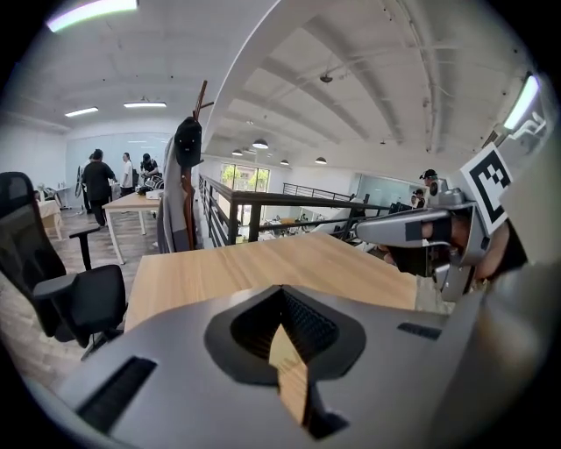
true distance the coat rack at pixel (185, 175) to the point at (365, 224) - 0.90 meters
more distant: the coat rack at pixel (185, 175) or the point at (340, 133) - The point at (340, 133)
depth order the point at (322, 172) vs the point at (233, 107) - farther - The point at (322, 172)
